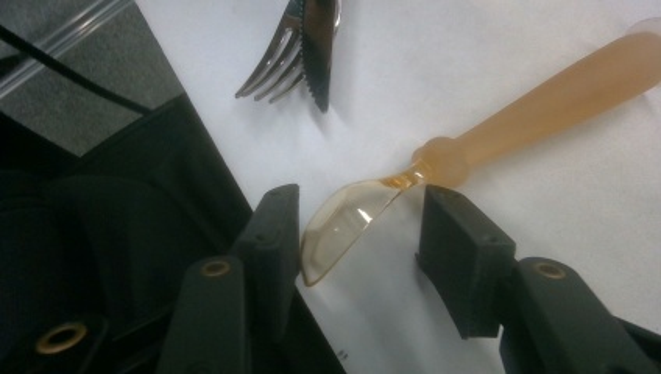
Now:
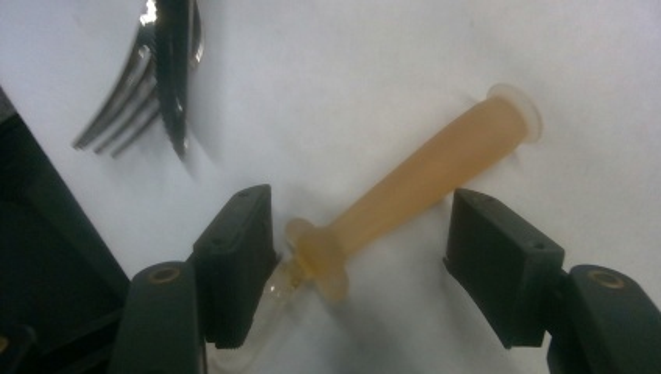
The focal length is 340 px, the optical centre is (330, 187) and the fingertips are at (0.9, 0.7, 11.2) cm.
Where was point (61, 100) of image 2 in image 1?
[216, 71]
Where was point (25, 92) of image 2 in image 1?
[188, 65]
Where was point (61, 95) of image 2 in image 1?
[216, 67]
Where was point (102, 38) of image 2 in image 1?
[252, 24]
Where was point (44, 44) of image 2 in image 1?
[206, 28]
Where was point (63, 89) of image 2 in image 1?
[218, 62]
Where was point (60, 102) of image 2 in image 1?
[215, 72]
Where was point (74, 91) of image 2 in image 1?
[227, 64]
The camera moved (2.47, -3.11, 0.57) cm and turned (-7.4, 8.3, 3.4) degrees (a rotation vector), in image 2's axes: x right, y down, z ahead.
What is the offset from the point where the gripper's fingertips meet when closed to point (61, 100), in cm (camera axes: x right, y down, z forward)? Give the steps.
Match in image 1: (216, 71)
Lens distortion: small
Corrected for the turn = (216, 71) rotated by (7.4, -8.3, -3.4) degrees = (140, 19)
Shift in y = 19 − 100 = -81 px
Pixels from centre = 19 − 187 = -168 px
Depth = (focal length × move down − pixels from centre × move ahead) / shift = (340 × (-3.11) − (-168) × 0.57) / (-81) = (-1057.4 − (-95.76)) / (-81) = -961.64 / (-81) = 11.9 cm
Right of the camera = (x − centre x) × depth / focal length = (61 − 330) × 11.9 / 340 = -9.4 cm
Down from the camera = (y − centre y) × depth / focal length = (100 − 187) × 11.9 / 340 = -3.0 cm
From the fingertips = (right, down, depth) − fingertips = (-9.4, -3.0, 11.9) − (0.9, 0.7, 11.2) = (-10.3, -3.7, 0.7) cm
Between the fingers? no
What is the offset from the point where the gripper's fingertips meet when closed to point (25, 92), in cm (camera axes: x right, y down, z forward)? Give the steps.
Match in image 1: (188, 65)
Lens distortion: small
Corrected for the turn = (188, 65) rotated by (7.4, -8.3, -3.4) degrees = (105, 12)
Shift in x = 105 − 25 = 80 px
Pixels from centre = 105 − 330 = -225 px
Depth = (focal length × move right − pixels from centre × move ahead) / shift = (340 × 2.47 − (-225) × 0.57) / 80 = (839.8 − (-128.25)) / 80 = 968.05 / 80 = 12.1 cm
Right of the camera = (x − centre x) × depth / focal length = (25 − 330) × 12.1 / 340 = -10.9 cm
Down from the camera = (y − centre y) × depth / focal length = (92 − 187) × 12.1 / 340 = -3.4 cm
From the fingertips = (right, down, depth) − fingertips = (-10.9, -3.4, 12.1) − (0.9, 0.7, 11.2) = (-11.8, -4.1, 0.9) cm
Between the fingers? no
